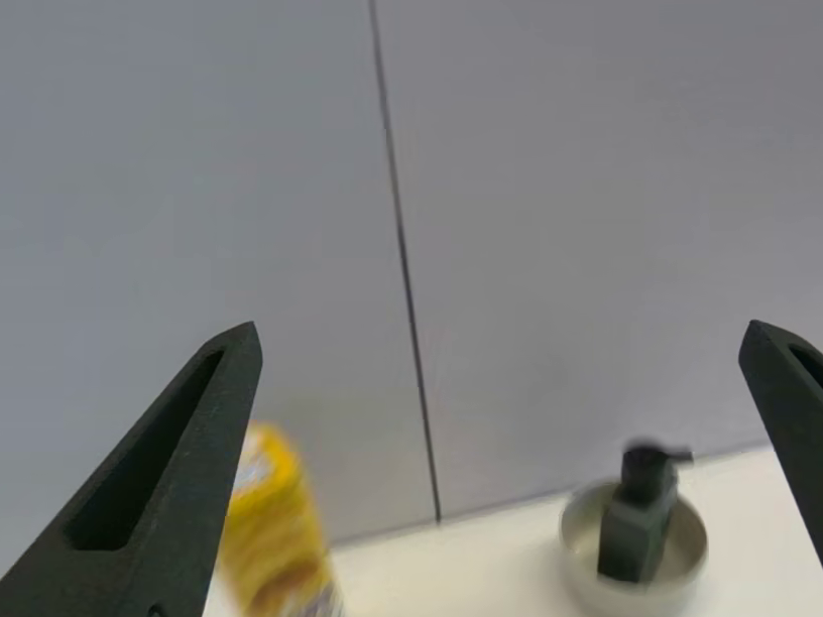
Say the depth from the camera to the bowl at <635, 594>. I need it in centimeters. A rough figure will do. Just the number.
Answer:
48
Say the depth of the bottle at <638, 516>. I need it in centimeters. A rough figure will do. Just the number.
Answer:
46
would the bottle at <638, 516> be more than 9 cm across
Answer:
no
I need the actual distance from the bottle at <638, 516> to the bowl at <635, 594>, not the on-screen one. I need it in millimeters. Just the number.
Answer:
68
